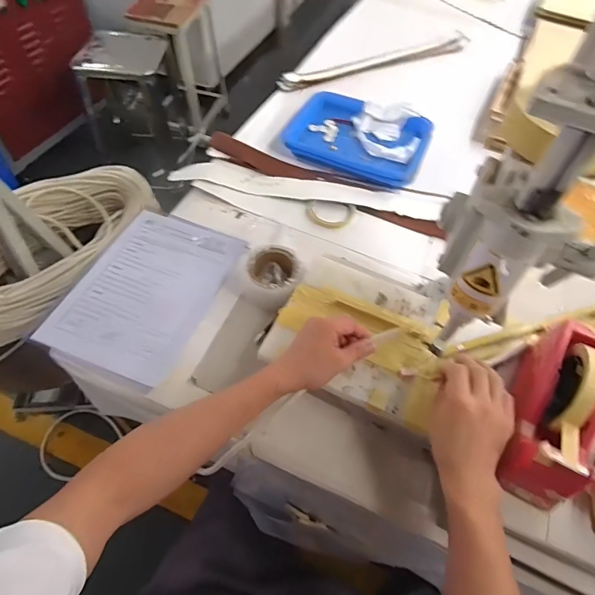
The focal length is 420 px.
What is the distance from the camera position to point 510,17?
126.8 centimetres

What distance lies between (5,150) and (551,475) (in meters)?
1.807

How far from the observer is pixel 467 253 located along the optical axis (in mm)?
415

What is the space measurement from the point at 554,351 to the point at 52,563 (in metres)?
0.535

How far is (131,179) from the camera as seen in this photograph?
1.061 m

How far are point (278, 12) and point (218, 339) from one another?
7.162 ft

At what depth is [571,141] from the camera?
301 mm

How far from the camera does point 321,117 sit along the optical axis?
923 millimetres

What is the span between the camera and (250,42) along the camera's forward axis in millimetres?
2106

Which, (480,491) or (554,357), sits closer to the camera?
(480,491)

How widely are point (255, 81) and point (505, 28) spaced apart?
1.387 metres

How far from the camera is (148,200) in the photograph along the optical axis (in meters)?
1.061

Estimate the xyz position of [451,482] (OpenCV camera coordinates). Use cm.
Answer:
(16.4, 19.7, 44.9)

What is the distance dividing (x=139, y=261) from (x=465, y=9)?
124.8 centimetres

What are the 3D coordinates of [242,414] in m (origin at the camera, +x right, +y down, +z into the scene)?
(-0.062, 0.131, 0.476)

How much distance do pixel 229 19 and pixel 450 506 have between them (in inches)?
81.86

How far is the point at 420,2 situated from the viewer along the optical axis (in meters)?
1.260

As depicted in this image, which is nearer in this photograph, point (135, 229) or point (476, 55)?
point (135, 229)

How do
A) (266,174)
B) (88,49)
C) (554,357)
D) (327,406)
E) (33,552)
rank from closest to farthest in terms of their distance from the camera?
1. (33,552)
2. (554,357)
3. (327,406)
4. (266,174)
5. (88,49)

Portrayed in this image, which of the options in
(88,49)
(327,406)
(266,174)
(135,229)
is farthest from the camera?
(88,49)

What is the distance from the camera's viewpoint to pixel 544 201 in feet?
1.118

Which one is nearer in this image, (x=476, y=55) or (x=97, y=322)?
(x=97, y=322)

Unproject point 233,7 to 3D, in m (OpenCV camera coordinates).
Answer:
(-0.282, -1.279, 1.864)
